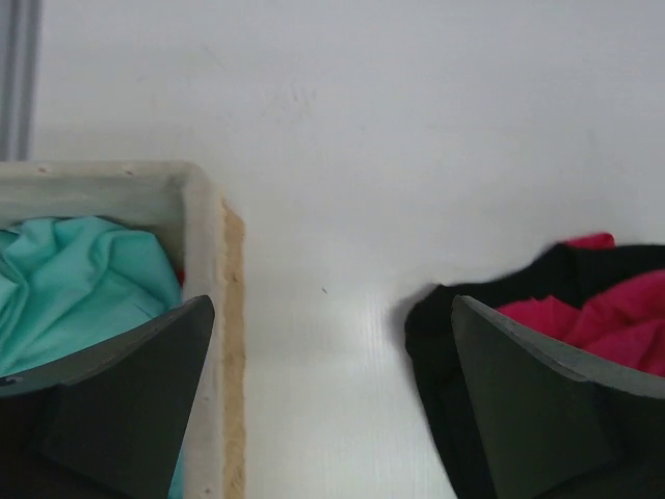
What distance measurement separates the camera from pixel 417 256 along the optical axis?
0.409m

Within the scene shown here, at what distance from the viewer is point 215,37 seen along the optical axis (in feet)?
1.382

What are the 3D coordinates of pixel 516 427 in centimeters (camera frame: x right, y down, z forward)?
(4.3, 4.1, 9.7)

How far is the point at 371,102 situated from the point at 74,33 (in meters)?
0.313

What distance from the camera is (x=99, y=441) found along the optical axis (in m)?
0.079

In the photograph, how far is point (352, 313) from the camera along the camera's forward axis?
0.399 m

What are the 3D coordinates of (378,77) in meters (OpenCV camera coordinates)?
(0.046, -0.188, 0.428)

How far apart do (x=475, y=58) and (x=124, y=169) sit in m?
0.381

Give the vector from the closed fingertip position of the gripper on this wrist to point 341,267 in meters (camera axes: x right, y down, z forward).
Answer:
(0.008, -0.006, 0.254)

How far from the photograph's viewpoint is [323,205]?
409mm

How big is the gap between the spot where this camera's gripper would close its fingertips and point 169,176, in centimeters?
13.7

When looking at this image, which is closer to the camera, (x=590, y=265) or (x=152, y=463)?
(x=152, y=463)

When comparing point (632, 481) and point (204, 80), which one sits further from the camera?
point (204, 80)

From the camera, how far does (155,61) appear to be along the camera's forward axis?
41.4 cm

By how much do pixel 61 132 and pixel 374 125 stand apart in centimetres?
31.4

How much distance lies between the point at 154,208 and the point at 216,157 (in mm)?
123

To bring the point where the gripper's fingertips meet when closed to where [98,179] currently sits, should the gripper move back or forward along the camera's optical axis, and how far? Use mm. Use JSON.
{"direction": "forward", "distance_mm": 83}

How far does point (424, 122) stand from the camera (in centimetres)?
42.6

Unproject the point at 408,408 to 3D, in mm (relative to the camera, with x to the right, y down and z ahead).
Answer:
(71, 147, 393)

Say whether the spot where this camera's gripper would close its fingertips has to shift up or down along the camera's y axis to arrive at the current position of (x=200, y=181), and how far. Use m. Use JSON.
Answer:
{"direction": "up", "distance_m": 0.059}

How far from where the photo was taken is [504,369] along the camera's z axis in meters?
0.103

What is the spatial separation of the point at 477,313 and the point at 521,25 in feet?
1.485

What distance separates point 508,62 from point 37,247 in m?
0.489

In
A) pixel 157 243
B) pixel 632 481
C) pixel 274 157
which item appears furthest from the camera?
pixel 274 157

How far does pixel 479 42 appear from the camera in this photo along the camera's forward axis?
17.35 inches

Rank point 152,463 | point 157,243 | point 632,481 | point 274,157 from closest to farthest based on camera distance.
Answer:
point 632,481, point 152,463, point 157,243, point 274,157

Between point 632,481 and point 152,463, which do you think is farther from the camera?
point 152,463
